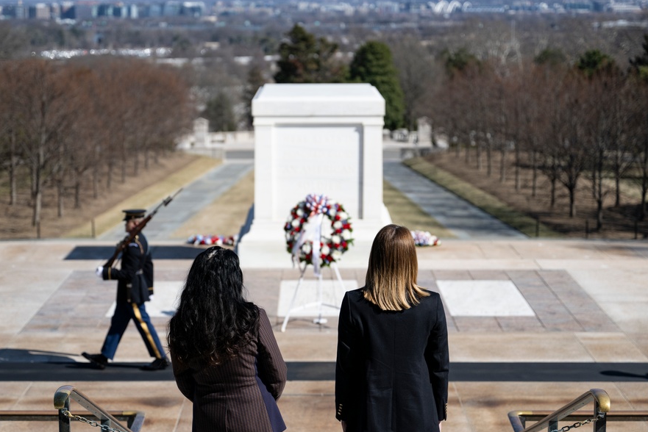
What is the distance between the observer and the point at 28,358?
30.7ft

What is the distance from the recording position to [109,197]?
40903mm

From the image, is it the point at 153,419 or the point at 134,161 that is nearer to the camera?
the point at 153,419

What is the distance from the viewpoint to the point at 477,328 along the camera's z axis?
1049cm

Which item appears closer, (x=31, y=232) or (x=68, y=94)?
(x=31, y=232)

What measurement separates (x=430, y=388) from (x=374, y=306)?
1.56 ft

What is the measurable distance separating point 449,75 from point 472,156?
1068 cm

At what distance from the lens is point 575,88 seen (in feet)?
129

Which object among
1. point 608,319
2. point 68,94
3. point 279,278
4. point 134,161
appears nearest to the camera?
point 608,319

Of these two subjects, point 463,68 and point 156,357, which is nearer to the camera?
point 156,357

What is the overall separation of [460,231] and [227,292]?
26562 millimetres

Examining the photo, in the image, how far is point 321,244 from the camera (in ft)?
33.8

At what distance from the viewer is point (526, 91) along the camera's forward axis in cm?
4533

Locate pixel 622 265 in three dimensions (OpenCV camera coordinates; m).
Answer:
(4.26, 0.71, 13.38)

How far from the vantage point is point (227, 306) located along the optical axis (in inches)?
157

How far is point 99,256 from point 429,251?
4995mm

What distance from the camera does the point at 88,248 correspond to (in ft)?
47.8

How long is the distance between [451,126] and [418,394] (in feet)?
171

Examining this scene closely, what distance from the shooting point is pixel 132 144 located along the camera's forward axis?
48802 mm

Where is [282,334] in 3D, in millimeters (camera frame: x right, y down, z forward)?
(-456, 1291, 10164)

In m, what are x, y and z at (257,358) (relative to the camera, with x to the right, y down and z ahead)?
(-0.30, 0.63, 4.13)

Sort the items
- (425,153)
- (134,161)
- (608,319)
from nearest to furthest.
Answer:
(608,319)
(134,161)
(425,153)

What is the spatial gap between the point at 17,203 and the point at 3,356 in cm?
2966
